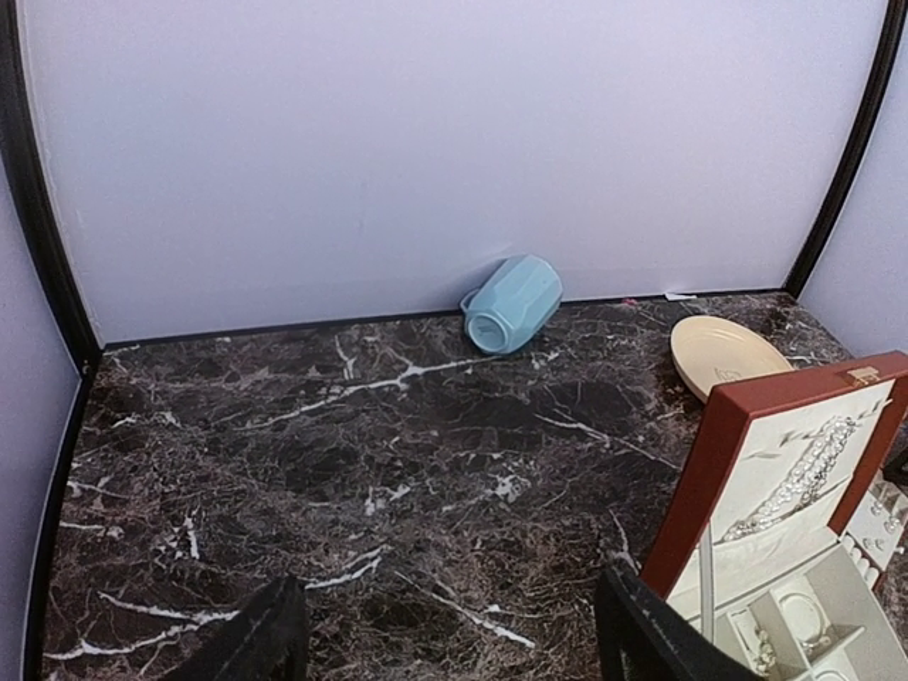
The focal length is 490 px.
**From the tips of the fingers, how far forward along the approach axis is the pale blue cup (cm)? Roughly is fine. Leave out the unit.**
41

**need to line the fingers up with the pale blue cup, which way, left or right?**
right

